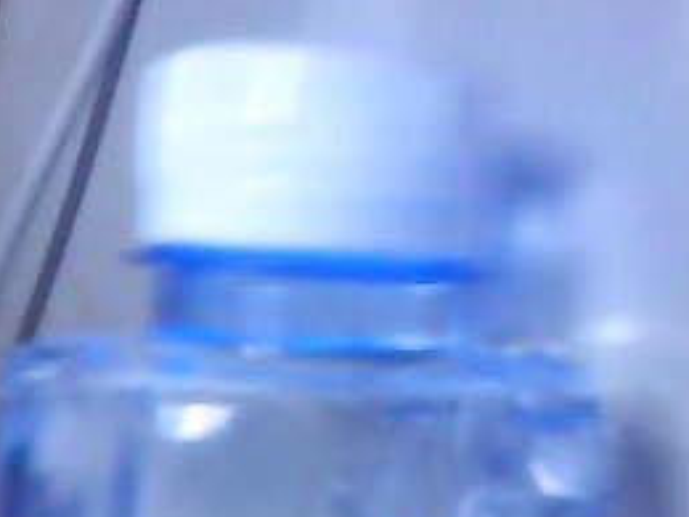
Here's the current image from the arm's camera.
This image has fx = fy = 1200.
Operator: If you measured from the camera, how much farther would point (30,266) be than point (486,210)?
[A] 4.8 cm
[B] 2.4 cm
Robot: A
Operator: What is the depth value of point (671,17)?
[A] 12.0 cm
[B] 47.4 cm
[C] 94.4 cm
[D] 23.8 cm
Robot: A
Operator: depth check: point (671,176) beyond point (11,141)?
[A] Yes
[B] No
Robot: B
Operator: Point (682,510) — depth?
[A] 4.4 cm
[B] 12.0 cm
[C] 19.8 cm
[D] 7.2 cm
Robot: B
